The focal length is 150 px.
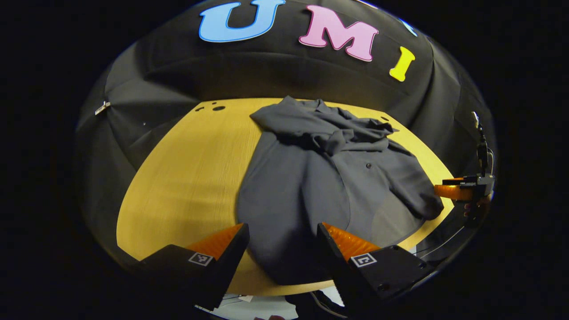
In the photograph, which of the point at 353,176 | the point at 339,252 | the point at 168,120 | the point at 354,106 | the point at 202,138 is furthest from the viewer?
the point at 354,106

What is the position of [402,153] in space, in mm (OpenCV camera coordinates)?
(332, -31, 297)

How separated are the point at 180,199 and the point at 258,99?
0.58 metres

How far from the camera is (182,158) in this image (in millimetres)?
253

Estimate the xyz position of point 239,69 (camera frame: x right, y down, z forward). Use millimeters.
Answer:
(-182, -440, 448)

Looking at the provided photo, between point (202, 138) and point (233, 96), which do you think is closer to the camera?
point (202, 138)

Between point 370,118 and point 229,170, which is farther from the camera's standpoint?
point 370,118

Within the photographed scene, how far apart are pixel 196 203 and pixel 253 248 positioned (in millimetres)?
115

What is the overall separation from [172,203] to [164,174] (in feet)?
0.29

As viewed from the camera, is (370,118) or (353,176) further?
(370,118)

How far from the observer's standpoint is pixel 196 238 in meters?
0.14

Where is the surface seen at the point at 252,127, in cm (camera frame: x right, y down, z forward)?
(-8.5, -10.9, 37.0)

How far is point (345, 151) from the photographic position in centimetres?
28.0

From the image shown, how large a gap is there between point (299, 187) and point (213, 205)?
13.4cm

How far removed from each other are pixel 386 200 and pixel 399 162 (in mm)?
171

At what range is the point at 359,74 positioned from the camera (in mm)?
483

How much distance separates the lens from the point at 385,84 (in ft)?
1.67

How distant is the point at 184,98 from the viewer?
496mm

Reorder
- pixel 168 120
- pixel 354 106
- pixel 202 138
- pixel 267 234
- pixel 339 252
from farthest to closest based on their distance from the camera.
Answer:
pixel 354 106 > pixel 168 120 > pixel 202 138 > pixel 267 234 > pixel 339 252

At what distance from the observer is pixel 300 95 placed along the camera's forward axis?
2.027 feet

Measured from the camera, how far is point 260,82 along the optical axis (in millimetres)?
525

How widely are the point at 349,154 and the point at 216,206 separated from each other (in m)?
0.27

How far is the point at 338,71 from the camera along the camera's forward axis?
18.87 inches
